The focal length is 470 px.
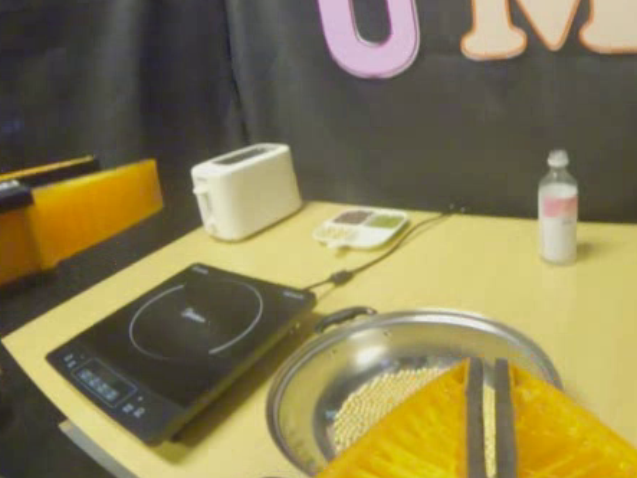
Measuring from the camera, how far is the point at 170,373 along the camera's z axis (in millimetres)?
513

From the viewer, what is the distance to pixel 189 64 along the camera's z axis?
1.014m

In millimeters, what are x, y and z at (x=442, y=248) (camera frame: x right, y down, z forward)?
(213, 20, 782)

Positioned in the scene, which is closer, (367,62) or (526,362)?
(526,362)

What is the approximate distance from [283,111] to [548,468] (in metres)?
1.076

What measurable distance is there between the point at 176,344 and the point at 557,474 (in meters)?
0.547

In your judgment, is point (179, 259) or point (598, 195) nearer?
point (598, 195)

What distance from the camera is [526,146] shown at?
2.470 ft

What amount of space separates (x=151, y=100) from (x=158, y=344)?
0.641 metres

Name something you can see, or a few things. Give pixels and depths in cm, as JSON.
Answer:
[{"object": "pot", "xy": [407, 364], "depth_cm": 50.6}]

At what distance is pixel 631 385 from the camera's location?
0.391 metres

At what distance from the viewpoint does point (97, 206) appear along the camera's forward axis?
0.260 meters

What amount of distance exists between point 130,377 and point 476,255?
575mm

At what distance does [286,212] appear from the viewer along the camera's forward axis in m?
1.017

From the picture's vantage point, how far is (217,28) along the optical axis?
1047 mm

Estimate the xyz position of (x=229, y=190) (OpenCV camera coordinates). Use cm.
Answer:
(-17.6, -9.8, 88.4)

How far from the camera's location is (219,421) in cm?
49.1
